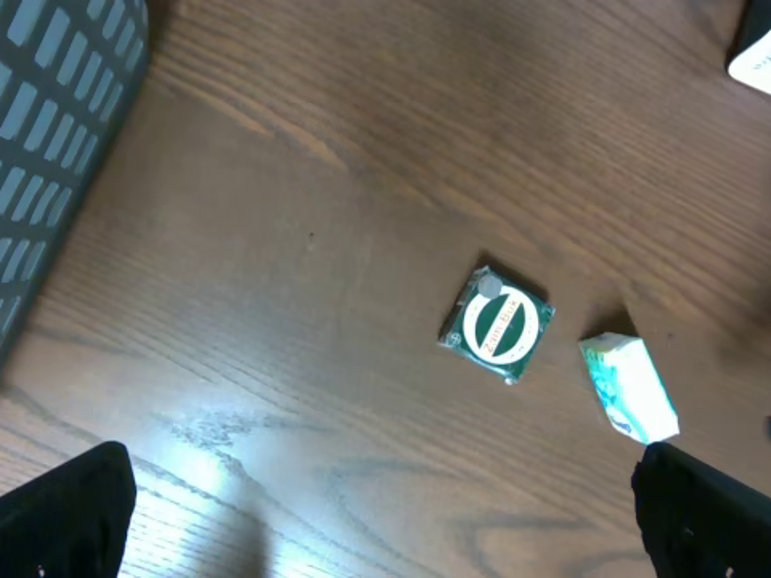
gripper pushed 5 in where it points... still short of the grey slatted basket near 2,79? Write 1 for yes and 0 for no. -> 1
Compared with the jaws, is the green packet near 498,320 on the left or the right? -> right
What's the range from the camera to the green packet near 498,320? No need to be exact. -> 15 in
